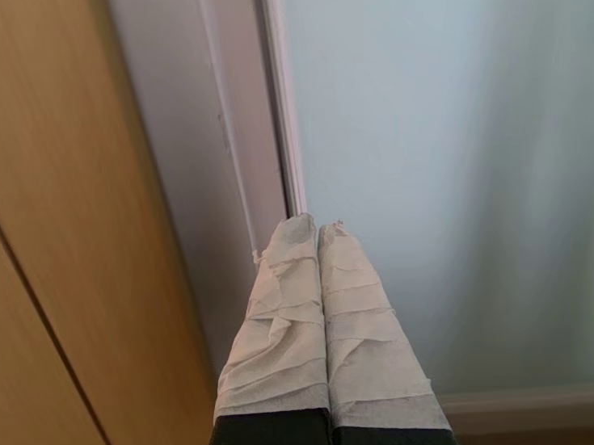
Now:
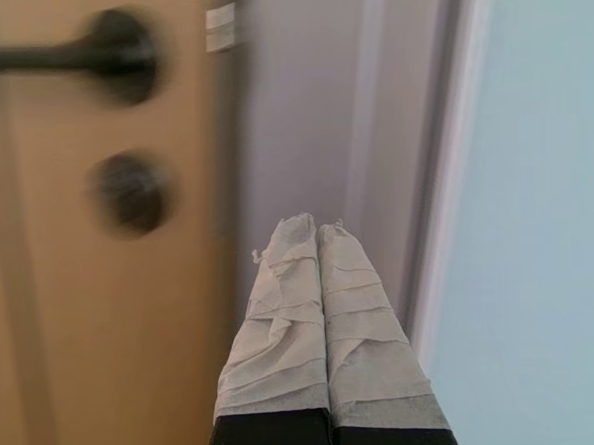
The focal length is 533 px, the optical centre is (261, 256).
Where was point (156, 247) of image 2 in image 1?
out of view
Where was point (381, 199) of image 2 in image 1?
out of view
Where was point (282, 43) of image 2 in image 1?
out of view
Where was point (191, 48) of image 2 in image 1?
out of view
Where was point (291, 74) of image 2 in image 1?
out of view
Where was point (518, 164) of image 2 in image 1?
out of view
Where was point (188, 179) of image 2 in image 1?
out of view
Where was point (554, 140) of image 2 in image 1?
out of view
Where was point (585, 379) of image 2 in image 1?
out of view
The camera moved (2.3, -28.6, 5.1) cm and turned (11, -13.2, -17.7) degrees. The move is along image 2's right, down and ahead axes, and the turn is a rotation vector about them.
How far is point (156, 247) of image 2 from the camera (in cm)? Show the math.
Same point in image 1: out of view, so can't triangulate
Estimated depth ≈ 37.5 cm
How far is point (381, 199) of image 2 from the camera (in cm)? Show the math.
Same point in image 1: out of view, so can't triangulate
Estimated depth ≈ 42.6 cm
